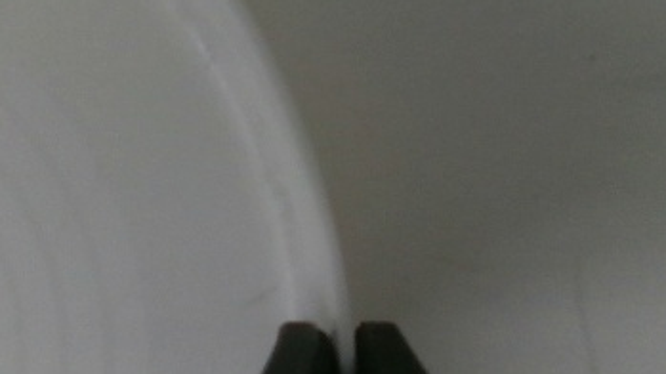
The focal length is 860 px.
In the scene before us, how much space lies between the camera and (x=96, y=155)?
5.98 inches

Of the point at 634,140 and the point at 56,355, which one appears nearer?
the point at 634,140

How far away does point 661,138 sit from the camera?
138 mm

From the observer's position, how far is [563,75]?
139 mm

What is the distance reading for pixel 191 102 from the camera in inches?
5.84

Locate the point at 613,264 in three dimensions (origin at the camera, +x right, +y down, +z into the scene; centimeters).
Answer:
(4.5, 1.2, 14.1)

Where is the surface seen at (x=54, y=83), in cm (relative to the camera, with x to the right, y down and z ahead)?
(-4.9, -1.8, 15.0)

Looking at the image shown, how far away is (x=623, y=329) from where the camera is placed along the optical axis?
0.467ft

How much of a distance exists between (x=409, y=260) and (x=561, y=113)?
0.113 ft

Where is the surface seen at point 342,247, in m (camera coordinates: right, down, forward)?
(0.002, 0.010, 0.148)

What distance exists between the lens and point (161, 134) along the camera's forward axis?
15.0 centimetres

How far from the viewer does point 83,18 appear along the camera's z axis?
0.148 m

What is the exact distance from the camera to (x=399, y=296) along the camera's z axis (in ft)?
0.483

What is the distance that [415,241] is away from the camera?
0.145 metres

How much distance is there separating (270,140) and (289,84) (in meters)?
0.011

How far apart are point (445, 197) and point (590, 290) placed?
1.07 inches

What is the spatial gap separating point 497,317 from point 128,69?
7.5cm

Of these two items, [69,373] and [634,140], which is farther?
[69,373]

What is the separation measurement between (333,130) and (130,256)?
0.143 ft
